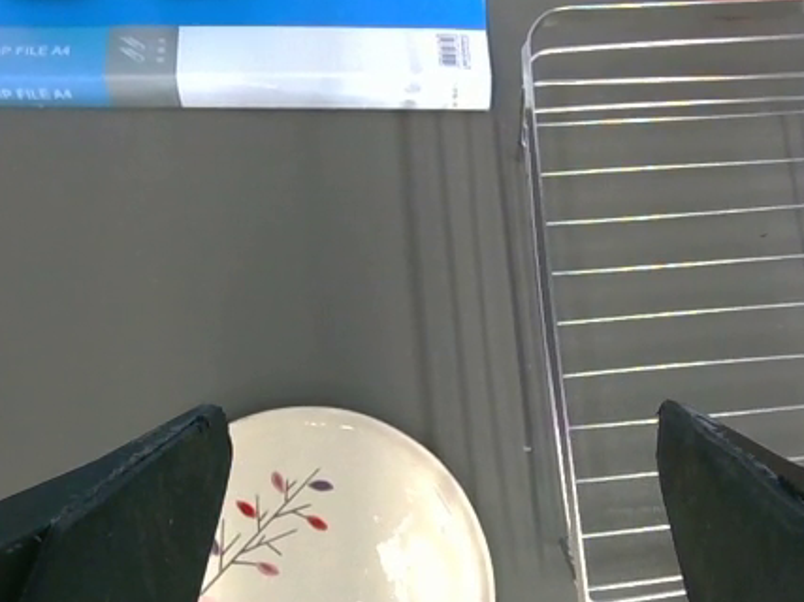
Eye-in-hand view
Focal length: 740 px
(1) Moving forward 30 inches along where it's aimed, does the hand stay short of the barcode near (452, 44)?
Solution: No
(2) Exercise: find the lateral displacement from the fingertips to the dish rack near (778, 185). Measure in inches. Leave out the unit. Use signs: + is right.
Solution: 8.6
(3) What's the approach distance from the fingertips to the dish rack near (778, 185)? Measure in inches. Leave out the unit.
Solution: 11.7
